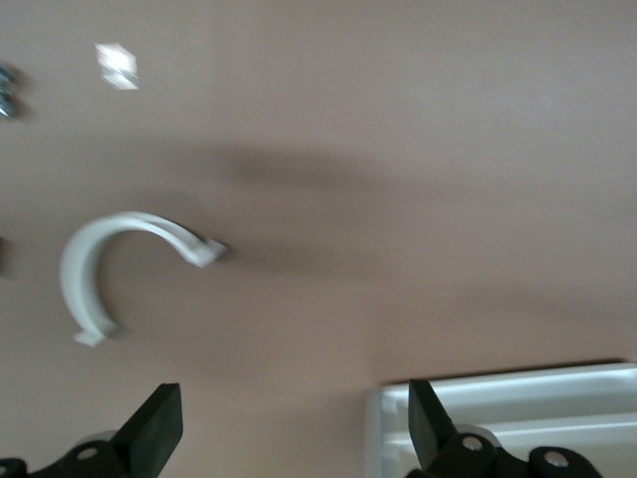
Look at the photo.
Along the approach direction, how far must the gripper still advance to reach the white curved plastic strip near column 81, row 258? 25.2 centimeters
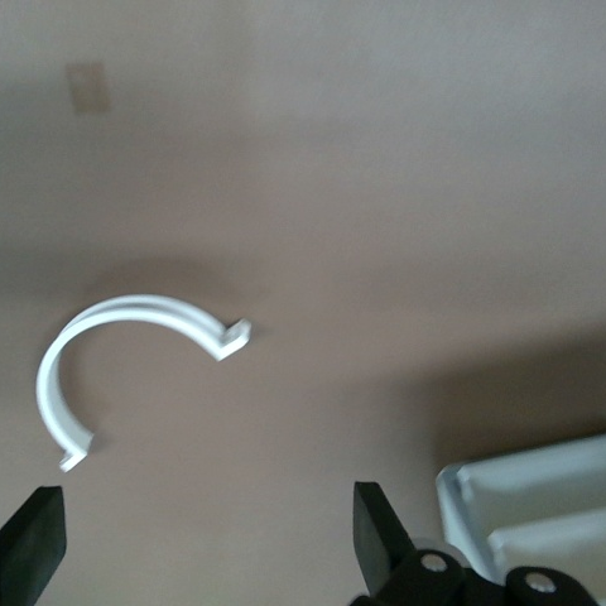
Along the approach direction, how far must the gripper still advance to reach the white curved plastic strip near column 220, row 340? 20.3 centimeters
